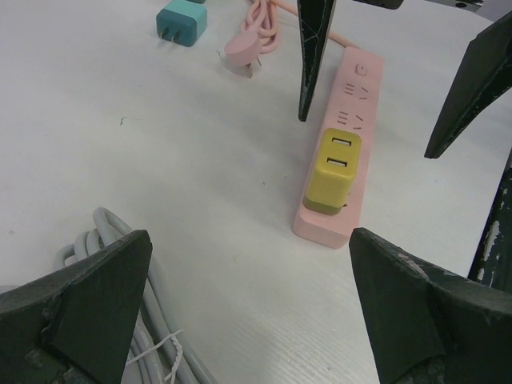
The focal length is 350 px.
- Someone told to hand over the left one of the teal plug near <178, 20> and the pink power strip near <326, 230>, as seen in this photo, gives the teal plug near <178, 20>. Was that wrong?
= no
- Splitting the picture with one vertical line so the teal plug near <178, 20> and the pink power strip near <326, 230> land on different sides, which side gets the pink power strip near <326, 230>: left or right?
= right
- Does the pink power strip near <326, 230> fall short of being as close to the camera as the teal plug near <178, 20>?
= no
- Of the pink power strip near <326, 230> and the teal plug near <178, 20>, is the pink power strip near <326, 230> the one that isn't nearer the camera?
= no
